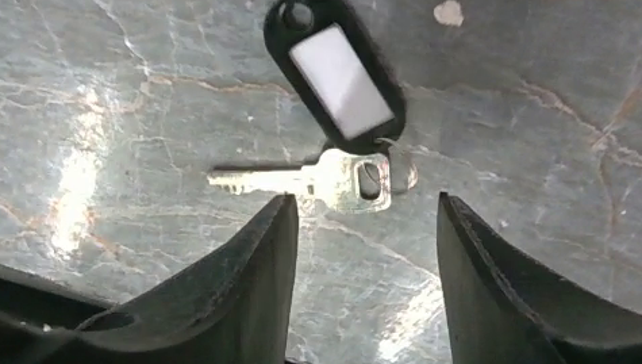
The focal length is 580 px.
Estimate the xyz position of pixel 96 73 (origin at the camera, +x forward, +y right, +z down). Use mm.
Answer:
(157, -59, -29)

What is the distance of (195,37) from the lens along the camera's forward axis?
147 millimetres

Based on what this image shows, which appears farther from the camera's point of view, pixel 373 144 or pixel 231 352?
pixel 373 144

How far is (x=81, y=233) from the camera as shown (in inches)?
7.81

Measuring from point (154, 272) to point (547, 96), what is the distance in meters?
0.140

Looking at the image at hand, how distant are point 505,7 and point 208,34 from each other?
7.3 cm

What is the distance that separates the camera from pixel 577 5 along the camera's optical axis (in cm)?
12.8

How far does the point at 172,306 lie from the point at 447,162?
98mm

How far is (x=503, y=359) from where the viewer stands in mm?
86

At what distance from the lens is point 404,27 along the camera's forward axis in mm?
137

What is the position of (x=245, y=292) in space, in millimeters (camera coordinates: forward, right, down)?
(101, -12, 18)

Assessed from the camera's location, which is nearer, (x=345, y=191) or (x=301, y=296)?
(x=345, y=191)

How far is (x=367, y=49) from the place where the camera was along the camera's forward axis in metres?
0.141

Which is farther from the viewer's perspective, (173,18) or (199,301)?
(173,18)

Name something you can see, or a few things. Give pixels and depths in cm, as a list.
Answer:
- silver key [301,178]: 17.1 cm
- black tag [334,77]: 14.6 cm

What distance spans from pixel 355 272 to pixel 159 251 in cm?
6.5

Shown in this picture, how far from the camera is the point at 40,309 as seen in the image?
0.752ft

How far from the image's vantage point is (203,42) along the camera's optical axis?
0.482 ft
